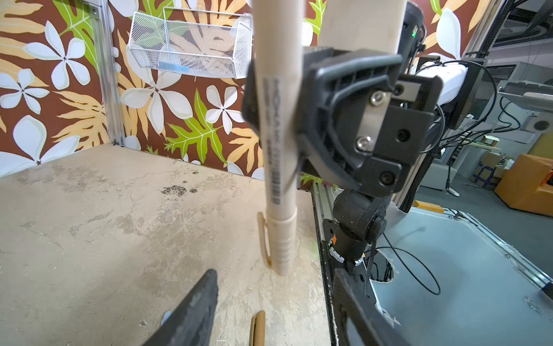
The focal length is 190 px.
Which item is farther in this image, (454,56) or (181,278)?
(454,56)

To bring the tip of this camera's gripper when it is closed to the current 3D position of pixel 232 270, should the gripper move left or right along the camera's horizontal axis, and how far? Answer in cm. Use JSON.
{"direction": "left", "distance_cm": 7.4}

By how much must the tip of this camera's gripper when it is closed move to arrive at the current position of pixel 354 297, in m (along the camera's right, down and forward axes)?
(0.031, -0.006, -0.021)

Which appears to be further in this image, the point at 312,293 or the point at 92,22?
the point at 92,22

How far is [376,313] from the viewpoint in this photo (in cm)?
6.7

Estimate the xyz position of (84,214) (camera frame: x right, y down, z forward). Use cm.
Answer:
(-36.9, 7.9, 37.5)

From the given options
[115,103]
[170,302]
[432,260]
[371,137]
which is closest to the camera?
[371,137]

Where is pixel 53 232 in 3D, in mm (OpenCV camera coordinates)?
(-378, 98, 330)

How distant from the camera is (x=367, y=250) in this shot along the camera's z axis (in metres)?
0.438

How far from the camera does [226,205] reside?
48.5cm

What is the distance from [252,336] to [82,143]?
727 millimetres

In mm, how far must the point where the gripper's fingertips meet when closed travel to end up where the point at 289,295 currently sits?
265

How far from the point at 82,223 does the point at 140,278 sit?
176 millimetres

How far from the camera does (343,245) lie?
37.3 cm

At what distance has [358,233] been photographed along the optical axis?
1.100 ft

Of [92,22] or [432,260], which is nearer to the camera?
[432,260]

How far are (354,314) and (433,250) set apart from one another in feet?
1.898

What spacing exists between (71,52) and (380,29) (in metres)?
0.777

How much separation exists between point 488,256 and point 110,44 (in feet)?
4.005

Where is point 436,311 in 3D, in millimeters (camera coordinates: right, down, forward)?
(285, 232, 342)

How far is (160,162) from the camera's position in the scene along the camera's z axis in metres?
0.604

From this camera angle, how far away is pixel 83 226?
352mm

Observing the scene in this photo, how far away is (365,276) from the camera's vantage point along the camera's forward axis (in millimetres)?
366

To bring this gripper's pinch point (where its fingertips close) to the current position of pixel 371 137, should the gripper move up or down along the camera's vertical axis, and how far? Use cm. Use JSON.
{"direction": "up", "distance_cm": 6.7}

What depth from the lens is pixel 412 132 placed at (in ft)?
0.342

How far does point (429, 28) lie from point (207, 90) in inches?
24.49

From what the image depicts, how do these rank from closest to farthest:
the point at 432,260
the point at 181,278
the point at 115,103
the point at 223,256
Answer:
the point at 181,278 → the point at 223,256 → the point at 432,260 → the point at 115,103
